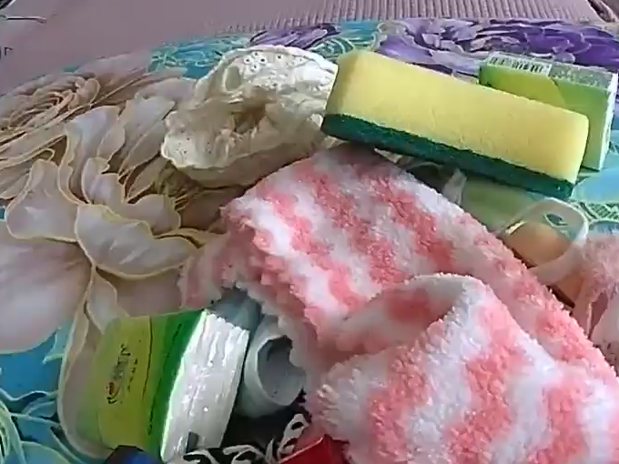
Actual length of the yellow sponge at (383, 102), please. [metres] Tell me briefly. About 0.091 metres.
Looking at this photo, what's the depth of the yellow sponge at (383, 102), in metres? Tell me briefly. The camera is 0.189 metres from the yellow sponge at (383, 102).
